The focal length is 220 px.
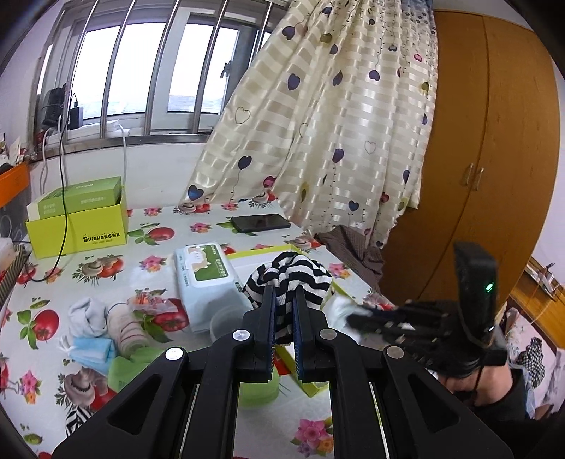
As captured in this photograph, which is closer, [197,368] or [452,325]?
[197,368]

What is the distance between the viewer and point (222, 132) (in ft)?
1.806

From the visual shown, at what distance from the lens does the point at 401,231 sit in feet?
3.205

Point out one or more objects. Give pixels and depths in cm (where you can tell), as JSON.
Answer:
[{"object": "wipes pack", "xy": [204, 272], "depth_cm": 29.5}, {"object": "phone", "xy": [259, 222], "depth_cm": 60.7}, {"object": "yellow-green box", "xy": [77, 226]}, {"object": "blue mask", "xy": [91, 353]}]

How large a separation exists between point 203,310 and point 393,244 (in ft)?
3.367

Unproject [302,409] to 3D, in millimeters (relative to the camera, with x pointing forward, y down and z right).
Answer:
(199, 206, 26)

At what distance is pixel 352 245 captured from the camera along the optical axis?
0.779m

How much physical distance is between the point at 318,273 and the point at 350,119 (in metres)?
0.779

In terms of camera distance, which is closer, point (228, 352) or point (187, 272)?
point (228, 352)

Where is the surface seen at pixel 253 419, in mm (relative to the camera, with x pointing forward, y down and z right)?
(178, 205, -31)

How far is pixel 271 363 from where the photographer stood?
0.227ft

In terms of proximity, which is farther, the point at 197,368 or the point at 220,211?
the point at 220,211

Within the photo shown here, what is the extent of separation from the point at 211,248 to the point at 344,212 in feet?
2.337

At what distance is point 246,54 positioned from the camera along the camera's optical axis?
1.757 feet

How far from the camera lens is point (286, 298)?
4.60 inches

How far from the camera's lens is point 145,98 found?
496 mm

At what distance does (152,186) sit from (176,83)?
335mm

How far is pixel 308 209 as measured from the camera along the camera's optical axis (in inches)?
29.99
